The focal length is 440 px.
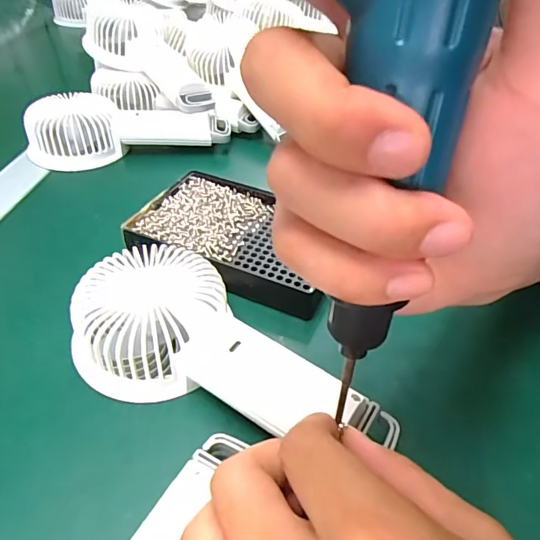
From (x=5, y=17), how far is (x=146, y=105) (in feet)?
2.69

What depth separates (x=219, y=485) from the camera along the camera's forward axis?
14.0 cm

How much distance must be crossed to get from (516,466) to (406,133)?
18.9cm

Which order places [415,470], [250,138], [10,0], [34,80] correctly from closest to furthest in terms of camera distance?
[415,470] → [250,138] → [10,0] → [34,80]

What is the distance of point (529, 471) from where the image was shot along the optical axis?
21.0cm

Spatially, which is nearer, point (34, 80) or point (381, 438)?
point (381, 438)

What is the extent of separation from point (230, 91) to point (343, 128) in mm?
389

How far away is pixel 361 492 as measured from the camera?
0.11 metres

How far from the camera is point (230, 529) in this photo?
128 millimetres

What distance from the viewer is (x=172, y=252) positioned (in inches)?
10.14

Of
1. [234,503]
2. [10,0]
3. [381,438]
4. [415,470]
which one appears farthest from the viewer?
[10,0]

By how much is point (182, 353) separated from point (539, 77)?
0.18m

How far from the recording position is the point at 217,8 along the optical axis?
1.834 feet

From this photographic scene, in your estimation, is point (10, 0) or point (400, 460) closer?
point (400, 460)

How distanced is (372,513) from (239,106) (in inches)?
16.34

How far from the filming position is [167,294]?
0.756 ft

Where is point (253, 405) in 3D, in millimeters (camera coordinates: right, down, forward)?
(-8, 63, 204)

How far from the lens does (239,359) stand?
0.696 ft

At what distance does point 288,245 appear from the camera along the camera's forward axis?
0.411 ft

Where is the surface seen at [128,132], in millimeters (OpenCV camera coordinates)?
(-127, -123, 393)

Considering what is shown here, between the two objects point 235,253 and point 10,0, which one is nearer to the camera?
point 235,253

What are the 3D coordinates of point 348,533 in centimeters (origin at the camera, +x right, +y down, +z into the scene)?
(1.9, 6.3, 10.5)

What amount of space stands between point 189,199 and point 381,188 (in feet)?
0.79
